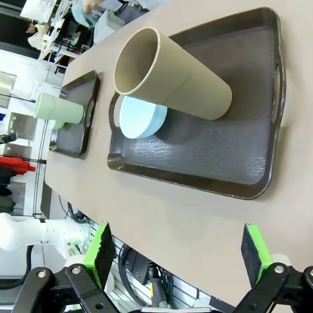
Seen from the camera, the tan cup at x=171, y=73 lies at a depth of twenty-five centimetres.
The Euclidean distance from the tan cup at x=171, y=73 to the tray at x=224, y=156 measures sixteen centimetres.
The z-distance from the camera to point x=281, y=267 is nine centimetres.
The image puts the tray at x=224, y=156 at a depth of thirty-four centimetres.
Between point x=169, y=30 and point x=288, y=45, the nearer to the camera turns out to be point x=288, y=45.
